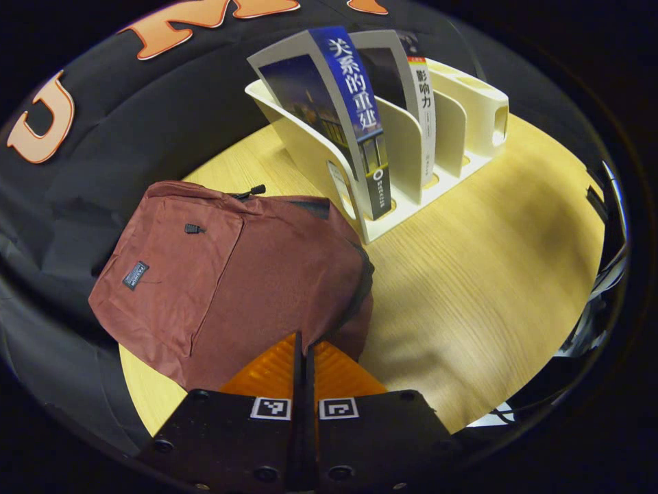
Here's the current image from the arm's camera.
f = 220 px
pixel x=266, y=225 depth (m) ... 0.228
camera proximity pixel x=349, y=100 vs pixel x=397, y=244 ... pixel x=349, y=100
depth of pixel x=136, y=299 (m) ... 0.209
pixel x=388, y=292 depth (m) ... 0.207
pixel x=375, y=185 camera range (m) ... 0.206
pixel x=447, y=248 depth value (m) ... 0.213
